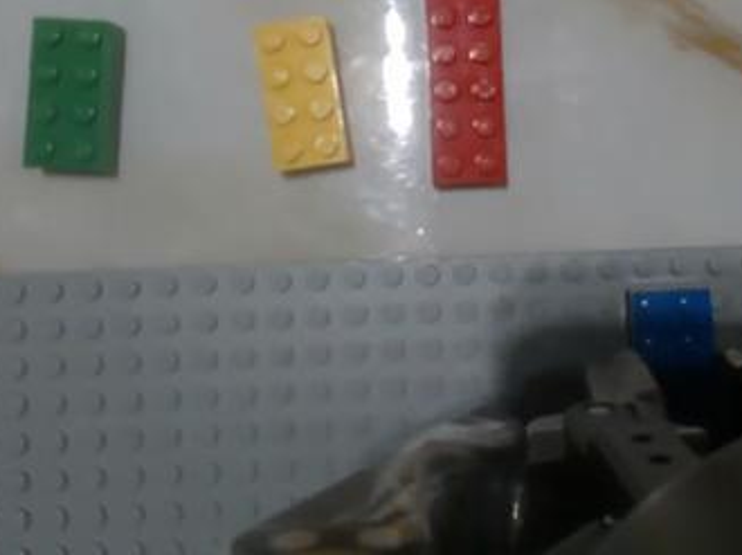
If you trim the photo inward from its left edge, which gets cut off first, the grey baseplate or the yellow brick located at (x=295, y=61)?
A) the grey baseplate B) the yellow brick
A
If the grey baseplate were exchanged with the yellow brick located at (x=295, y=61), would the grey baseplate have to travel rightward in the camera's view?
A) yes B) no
A
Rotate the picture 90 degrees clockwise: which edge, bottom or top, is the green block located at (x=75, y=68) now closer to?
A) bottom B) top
B
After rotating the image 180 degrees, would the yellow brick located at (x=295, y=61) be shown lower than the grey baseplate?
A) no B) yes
B
